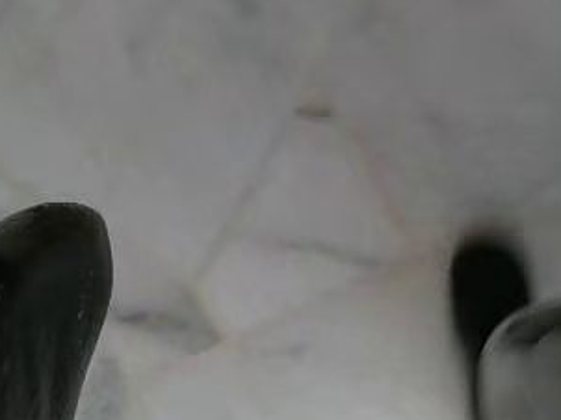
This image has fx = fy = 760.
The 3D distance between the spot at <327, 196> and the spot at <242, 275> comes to 11 cm.
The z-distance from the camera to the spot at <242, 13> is 73 cm.
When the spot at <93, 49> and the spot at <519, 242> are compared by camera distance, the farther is the spot at <93, 49>.
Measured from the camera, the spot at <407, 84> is 69 cm away.
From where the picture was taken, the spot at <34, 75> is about 81 cm away.
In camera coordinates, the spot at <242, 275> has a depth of 72 cm.
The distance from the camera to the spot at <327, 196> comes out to 70 cm.
